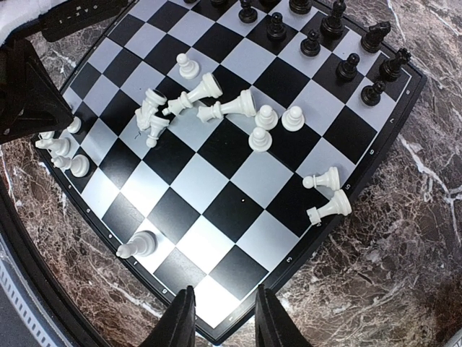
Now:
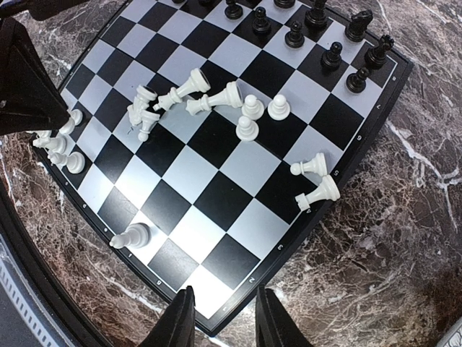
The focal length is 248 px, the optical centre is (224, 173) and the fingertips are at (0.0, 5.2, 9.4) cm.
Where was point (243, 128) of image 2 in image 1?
[257, 139]
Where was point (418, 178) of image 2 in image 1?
[426, 193]
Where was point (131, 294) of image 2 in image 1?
[134, 300]
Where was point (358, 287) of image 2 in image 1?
[362, 298]
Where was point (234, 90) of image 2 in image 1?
[249, 99]
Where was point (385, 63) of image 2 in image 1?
[399, 76]
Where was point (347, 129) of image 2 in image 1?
[360, 143]
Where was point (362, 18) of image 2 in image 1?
[379, 29]
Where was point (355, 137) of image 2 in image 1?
[368, 151]
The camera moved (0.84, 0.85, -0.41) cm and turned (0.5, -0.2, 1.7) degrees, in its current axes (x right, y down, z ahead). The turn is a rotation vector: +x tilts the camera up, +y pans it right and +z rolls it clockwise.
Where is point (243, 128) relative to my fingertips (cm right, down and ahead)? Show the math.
Match in image 1: (257, 139)
Lens distortion: small
Corrected for the turn = (257, 139) rotated by (-0.5, 0.2, -1.7) degrees = (257, 140)
Disparity in x = 257 − 243 = 14 px
Pixels from centre = 257 − 224 = 33 px
Depth = (focal length × move right − pixels from centre × move ahead) / disparity = (248 × 0.84 − 33 × (-0.41)) / 14 = (208.32 − (-13.53)) / 14 = 221.85 / 14 = 15.8 cm
Right of the camera = (x − centre x) × depth / focal length = (243 − 224) × 15.8 / 248 = 1.2 cm
Down from the camera = (y − centre y) × depth / focal length = (128 − 173) × 15.8 / 248 = -2.9 cm
From the fingertips = (right, down, depth) − fingertips = (1.2, -2.9, 15.8) − (0.0, 5.2, 9.4) = (1.2, -8.1, 6.4) cm
Between the fingers? no
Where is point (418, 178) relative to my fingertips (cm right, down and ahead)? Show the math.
Match in image 1: (426, 193)
Lens distortion: too large to triangulate
Estimated depth ≈ 16.2 cm
Right of the camera ≈ 16.1 cm
Down from the camera ≈ 0.4 cm
From the fingertips = (right, down, depth) − fingertips = (16.1, 0.4, 16.2) − (0.0, 5.2, 9.4) = (16.1, -4.8, 6.8) cm
Between the fingers? no
